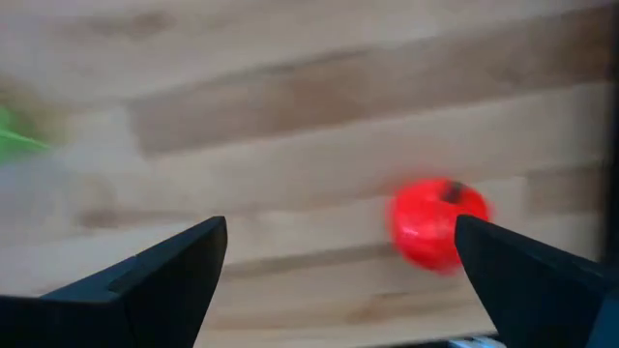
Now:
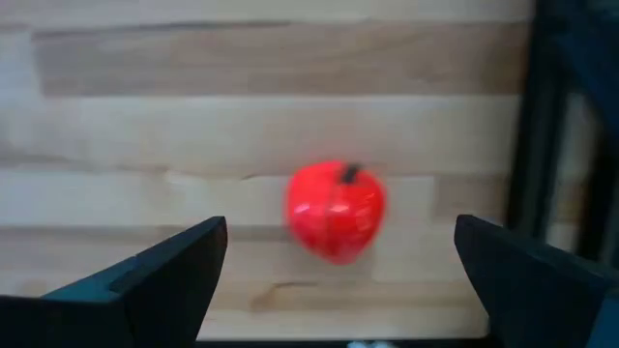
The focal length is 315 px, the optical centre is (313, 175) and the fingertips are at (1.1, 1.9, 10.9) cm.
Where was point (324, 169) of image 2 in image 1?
[425, 191]
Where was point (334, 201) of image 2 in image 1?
[437, 220]
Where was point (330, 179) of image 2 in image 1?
[433, 200]
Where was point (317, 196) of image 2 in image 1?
[420, 216]
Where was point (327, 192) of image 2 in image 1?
[430, 213]
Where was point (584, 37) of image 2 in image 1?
out of view
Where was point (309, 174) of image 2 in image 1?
[409, 196]
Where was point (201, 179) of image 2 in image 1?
[295, 212]
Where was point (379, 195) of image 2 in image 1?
[483, 208]
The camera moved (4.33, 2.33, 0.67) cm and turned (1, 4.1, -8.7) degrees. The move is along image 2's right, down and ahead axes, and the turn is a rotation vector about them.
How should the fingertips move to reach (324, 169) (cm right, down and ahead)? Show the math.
In image 1: (425, 191)
Lens distortion: small
Corrected for the turn = (425, 191) rotated by (-1, -4.1, 8.7) degrees = (396, 211)
Parallax in x = 396 - 324 = 72 px
Pixels from centre = 396 - 313 = 83 px
Depth = (focal length × move right - pixels from centre × move ahead) / parallax = (315 × 4.33 - 83 × 0.67) / 72 = (1363.95 - 55.61) / 72 = 1308.34 / 72 = 18.2 cm
Right of the camera = (x - centre x) × depth / focal length = (324 - 313) × 18.2 / 315 = 0.6 cm
Down from the camera = (y - centre y) × depth / focal length = (169 - 175) × 18.2 / 315 = -0.3 cm
From the fingertips = (right, down, depth) - fingertips = (0.6, -0.3, 18.2) - (1.1, 1.9, 10.9) = (-0.5, -2.2, 7.3) cm
Is that point where the fingertips would close? no
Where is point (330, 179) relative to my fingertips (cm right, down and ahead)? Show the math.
In image 1: (433, 200)
Lens distortion: small
Corrected for the turn = (433, 200) rotated by (-1, -4.1, 8.7) degrees = (403, 221)
Parallax in x = 403 - 330 = 73 px
Pixels from centre = 403 - 313 = 90 px
Depth = (focal length × move right - pixels from centre × move ahead) / parallax = (315 × 4.33 - 90 × 0.67) / 73 = (1363.95 - 60.3) / 73 = 1303.65 / 73 = 17.9 cm
Right of the camera = (x - centre x) × depth / focal length = (330 - 313) × 17.9 / 315 = 1.0 cm
Down from the camera = (y - centre y) × depth / focal length = (179 - 175) × 17.9 / 315 = 0.2 cm
From the fingertips = (right, down, depth) - fingertips = (1.0, 0.2, 17.9) - (1.1, 1.9, 10.9) = (-0.1, -1.7, 7.0) cm
Is that point where the fingertips would close? no
